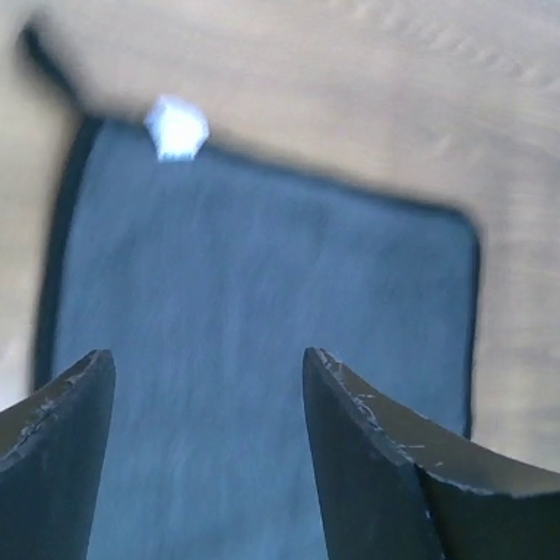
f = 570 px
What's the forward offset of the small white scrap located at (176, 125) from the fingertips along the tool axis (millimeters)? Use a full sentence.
The fingertips would draw even with the small white scrap located at (176, 125) after a forward move of 170 millimeters.
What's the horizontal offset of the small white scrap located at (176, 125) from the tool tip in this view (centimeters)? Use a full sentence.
With respect to the gripper tips, the lateral displacement of the small white scrap located at (176, 125) is 1.5 centimeters left.
